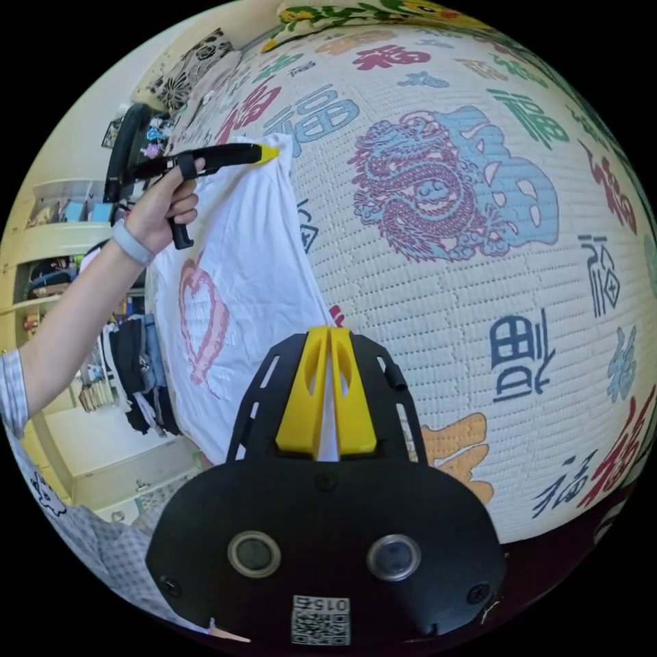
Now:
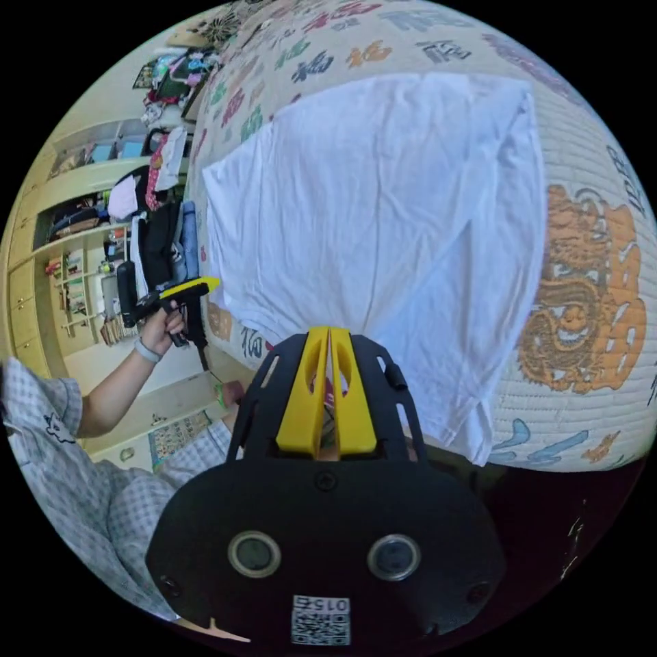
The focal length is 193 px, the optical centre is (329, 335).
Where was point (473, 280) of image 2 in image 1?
hidden
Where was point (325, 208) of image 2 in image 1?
[233, 397]
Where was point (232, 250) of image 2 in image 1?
[187, 383]
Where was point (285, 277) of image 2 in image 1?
[223, 425]
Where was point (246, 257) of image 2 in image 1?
[197, 397]
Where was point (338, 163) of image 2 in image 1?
[233, 368]
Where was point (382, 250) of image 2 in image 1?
hidden
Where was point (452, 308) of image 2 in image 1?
hidden
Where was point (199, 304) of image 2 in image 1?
[170, 401]
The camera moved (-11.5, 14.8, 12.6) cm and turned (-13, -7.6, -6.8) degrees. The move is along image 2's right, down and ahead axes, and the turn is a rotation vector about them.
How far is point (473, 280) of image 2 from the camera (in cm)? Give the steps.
Match in image 1: hidden, so can't triangulate
Estimated depth ~ 11.7 cm
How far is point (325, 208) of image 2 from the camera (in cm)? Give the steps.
Match in image 1: (233, 397)
Lens distortion: too large to triangulate
Estimated depth ~ 17.9 cm
